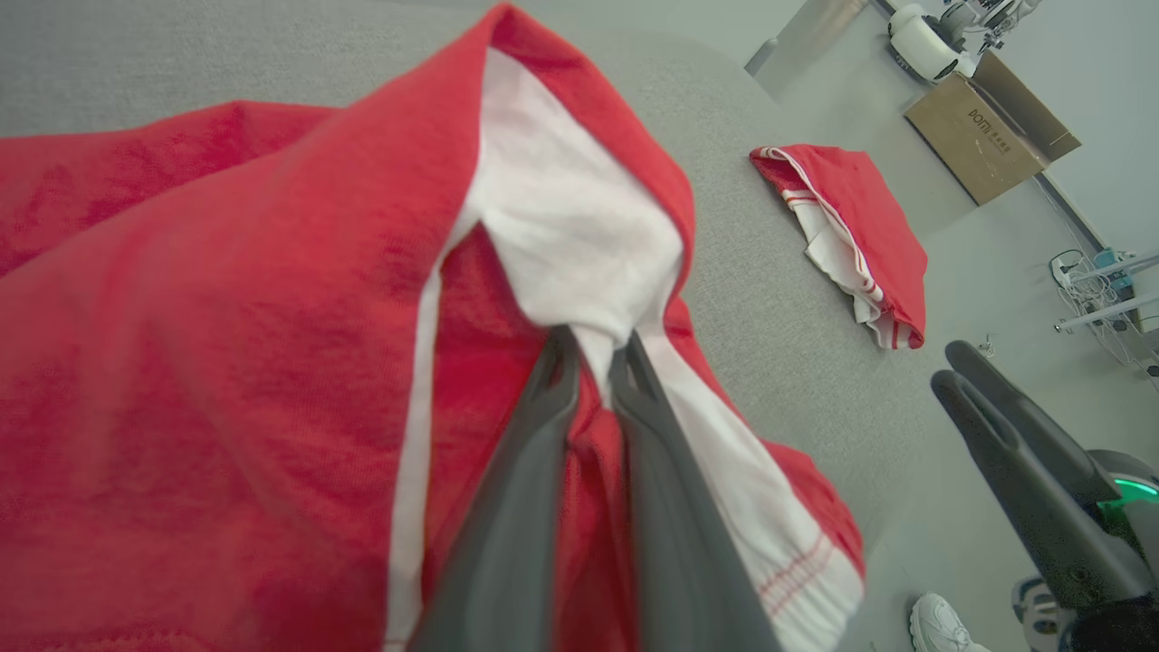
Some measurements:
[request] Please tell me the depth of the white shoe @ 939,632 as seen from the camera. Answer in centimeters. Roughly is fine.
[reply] 67 cm
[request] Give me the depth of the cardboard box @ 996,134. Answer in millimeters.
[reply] 1704 mm
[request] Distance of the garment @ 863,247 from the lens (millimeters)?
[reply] 365 mm
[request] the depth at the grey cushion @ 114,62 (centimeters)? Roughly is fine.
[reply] 18 cm
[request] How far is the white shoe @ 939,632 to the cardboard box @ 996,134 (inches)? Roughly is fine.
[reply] 77 in
